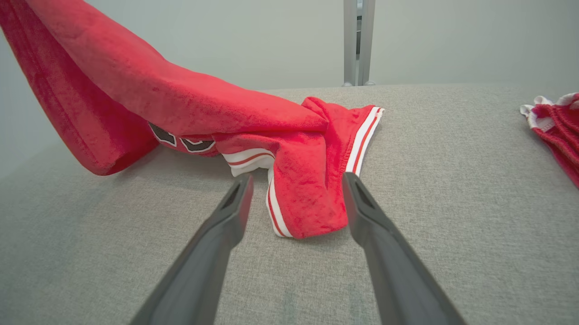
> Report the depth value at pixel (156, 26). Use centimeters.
approx. 74.3cm
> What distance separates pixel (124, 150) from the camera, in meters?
approx. 0.279m
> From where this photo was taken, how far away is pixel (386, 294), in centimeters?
approx. 6.3cm
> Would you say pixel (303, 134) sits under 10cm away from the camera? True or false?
false
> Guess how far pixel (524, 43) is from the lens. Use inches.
approx. 21.5in
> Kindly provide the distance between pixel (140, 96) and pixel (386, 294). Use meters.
approx. 0.231m
